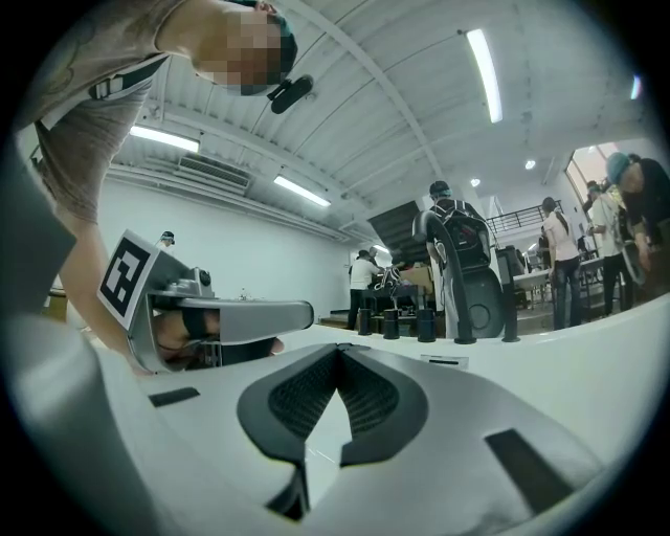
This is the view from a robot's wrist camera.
The real-world distance between the spot at pixel (287, 230) and the spot at pixel (298, 276) is approximately 1.1 meters.
The distance from the camera to the spot at pixel (408, 237) is 3.8 meters.
The spot at pixel (220, 237) lies at roughly 2.6 meters from the camera.
The distance from the camera to the spot at pixel (274, 161) is 2.2 meters.
From where the picture was taken, the spot at pixel (310, 245) is about 4.0 meters away.
Looking at the spot at pixel (298, 276) and the spot at pixel (297, 186), what sits nearer the lens is the spot at pixel (297, 186).
The spot at pixel (287, 230) is at a depth of 3.6 meters.
